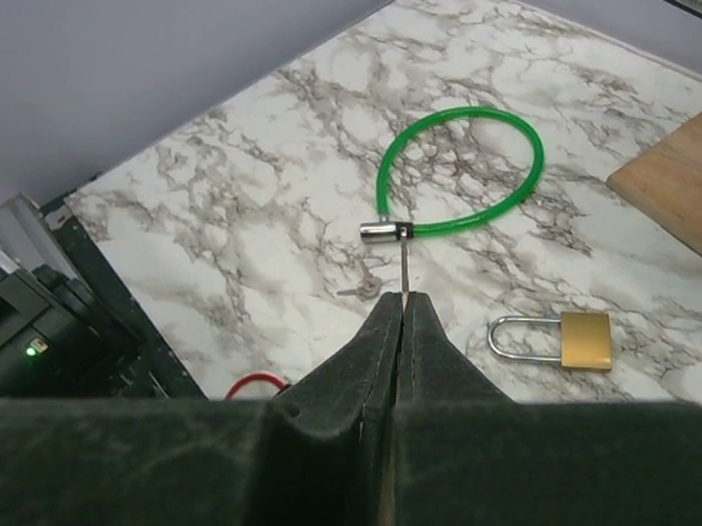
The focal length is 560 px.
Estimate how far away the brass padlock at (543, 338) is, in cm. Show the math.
Physical size ≈ 11.5 cm
Edges: (487, 335), (610, 342)
Size in pixels = sqrt((610 - 487)^2 + (342 - 335)^2) = 123 px
Distance from the camera = focal length * physical size / size in pixels = 560 * 11.5 / 123 = 52.4 cm
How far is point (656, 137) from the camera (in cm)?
68.9
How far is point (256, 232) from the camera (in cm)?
65.8
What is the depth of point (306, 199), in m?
0.683
